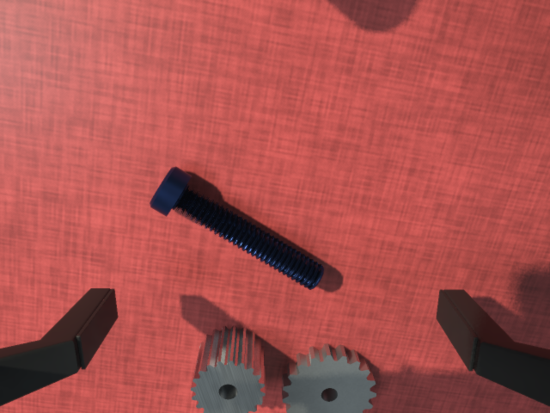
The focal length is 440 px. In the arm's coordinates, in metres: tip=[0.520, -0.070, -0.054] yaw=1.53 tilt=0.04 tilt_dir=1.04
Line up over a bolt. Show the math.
Bolt: pixel (235, 229)
Where the gripper would land: (274, 261)
Error right in the image ≈ -0.013 m
Error up in the image ≈ 0.017 m
Image right, in the arm's axes = (cos(yaw), sin(yaw)) = (cos(1.53), sin(1.53)) = (0.041, 0.999)
Image up, in the arm's axes = (-sin(yaw), cos(yaw)) = (-0.999, 0.041)
Move = error right × image right + error up × image up = -0.013 × (0.041, 0.999) + 0.017 × (-0.999, 0.041) = (-0.018, -0.012) m
New position = tip + move = (0.520, -0.070) + (-0.018, -0.012) = (0.502, -0.082) m
Distance to move = √((-0.018)² + (-0.012)²) = 0.022 m
Already lined up (within 0.02 m)? 0.022 ≥ 0.02, so no
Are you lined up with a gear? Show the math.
Gear: pixel (229, 366)
Where the gripper would land: (274, 261)
Error right in the image ≈ -0.016 m
Error up in the image ≈ -0.029 m
Image right, in the arm's axes = (cos(yaw), sin(yaw)) = (cos(1.53), sin(1.53)) = (0.041, 0.999)
Image up, in the arm's axes = (-sin(yaw), cos(yaw)) = (-0.999, 0.041)
Move = error right × image right + error up × image up = -0.016 × (0.041, 0.999) + (-0.029) × (-0.999, 0.041) = (0.028, -0.017) m
New position = tip + move = (0.520, -0.070) + (0.028, -0.017) = (0.548, -0.087) m
Distance to move = √(0.028² + (-0.017)²) = 0.033 m
Lined up (within 0.02 m)? 0.033 ≥ 0.02, so no
